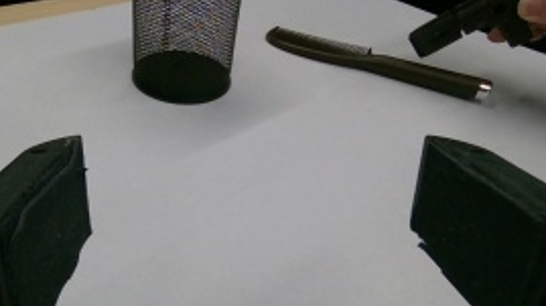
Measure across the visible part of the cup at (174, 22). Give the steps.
Real span ≈ 7.6 cm
Edges: (132, 22), (236, 22)
Apparent span = 236 − 132 = 104 px
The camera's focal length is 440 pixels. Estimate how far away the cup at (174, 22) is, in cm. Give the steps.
Depth = focal length × real span ÷ apparent span = 440 × 7.6 ÷ 104 = 32.2 cm
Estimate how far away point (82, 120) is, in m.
0.316
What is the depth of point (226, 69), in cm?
35.3
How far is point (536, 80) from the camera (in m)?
0.464
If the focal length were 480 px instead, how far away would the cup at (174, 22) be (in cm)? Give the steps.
Depth = focal length × real span ÷ apparent span = 480 × 7.6 ÷ 104 = 35.1 cm
